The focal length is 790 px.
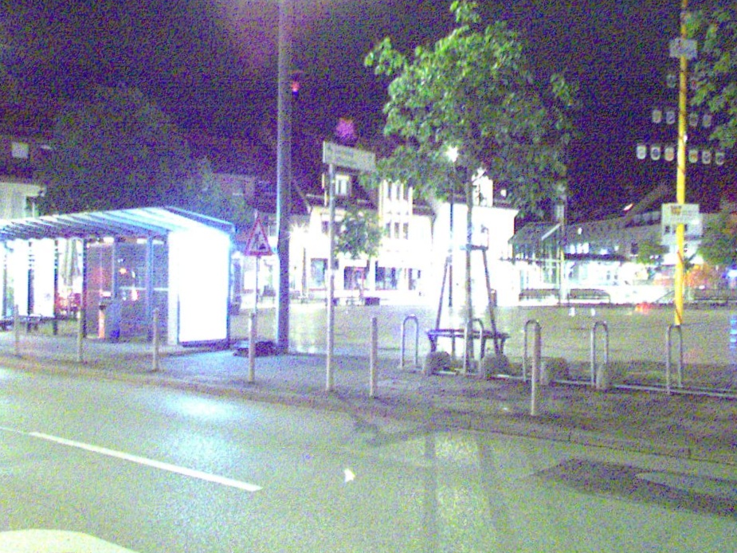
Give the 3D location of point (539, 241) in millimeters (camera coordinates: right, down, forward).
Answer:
(9840, -1972, 47343)

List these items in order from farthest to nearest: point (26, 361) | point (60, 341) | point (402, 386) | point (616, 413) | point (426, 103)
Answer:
1. point (60, 341)
2. point (26, 361)
3. point (426, 103)
4. point (402, 386)
5. point (616, 413)

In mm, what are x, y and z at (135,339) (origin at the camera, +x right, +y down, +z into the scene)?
(-5335, 1419, 17790)

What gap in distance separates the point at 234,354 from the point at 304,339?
4.31 metres

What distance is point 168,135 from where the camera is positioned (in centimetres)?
3379

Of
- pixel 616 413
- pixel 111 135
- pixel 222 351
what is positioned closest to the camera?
pixel 616 413

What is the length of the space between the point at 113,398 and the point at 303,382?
8.20ft

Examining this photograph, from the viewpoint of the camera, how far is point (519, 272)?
4854 cm

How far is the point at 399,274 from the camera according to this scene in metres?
63.5

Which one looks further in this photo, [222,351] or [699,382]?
[222,351]

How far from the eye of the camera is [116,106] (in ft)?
108

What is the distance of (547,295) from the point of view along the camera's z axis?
39.6m

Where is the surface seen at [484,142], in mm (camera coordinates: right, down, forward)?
(1764, -1997, 12379)

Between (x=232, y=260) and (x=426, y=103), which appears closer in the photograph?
(x=426, y=103)

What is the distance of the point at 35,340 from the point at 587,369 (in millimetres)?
12182

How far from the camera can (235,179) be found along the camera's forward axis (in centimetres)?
4978

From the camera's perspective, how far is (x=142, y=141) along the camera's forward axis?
31735mm

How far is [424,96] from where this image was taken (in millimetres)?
11065

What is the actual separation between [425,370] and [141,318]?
8549 mm

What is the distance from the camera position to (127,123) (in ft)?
107

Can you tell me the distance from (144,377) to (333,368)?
2.81m

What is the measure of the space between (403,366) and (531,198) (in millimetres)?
3740

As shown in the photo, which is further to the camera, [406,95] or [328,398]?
[406,95]
